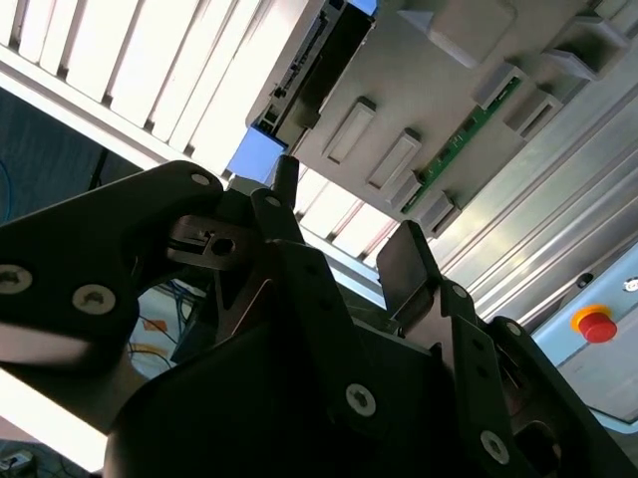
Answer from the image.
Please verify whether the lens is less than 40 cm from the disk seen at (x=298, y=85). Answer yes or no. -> yes
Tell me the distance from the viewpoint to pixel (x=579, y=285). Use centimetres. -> approx. 38.2 cm
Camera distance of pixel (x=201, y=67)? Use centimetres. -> approx. 32.3 cm
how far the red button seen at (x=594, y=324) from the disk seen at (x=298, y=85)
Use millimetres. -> approx. 360 mm
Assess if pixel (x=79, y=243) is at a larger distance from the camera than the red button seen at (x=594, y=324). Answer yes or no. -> no
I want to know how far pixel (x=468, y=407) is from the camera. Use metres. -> approx. 0.075 m
